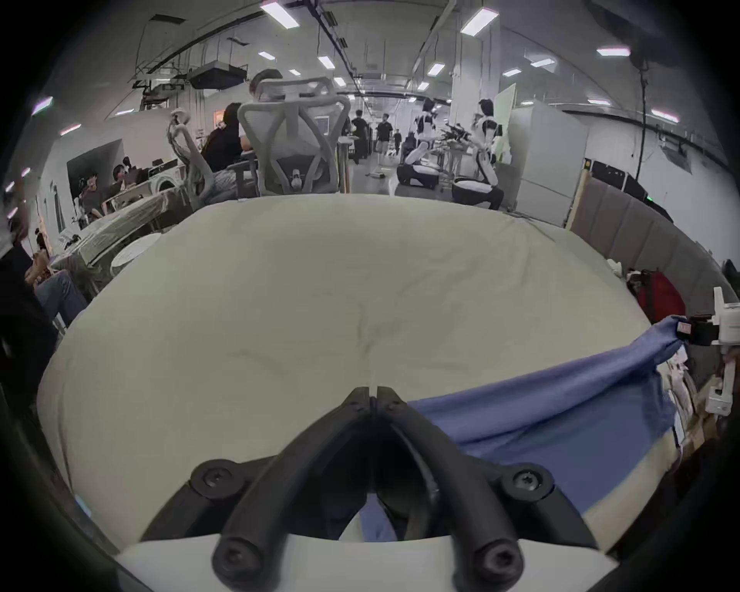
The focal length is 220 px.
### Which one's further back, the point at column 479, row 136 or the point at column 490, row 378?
point at column 479, row 136

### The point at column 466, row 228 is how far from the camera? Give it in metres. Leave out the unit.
0.636

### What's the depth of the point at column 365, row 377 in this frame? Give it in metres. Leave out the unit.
0.245

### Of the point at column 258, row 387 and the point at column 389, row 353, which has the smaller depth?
point at column 258, row 387

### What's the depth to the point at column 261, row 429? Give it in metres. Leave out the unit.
0.183

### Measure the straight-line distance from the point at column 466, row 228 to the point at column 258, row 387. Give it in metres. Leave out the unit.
0.683

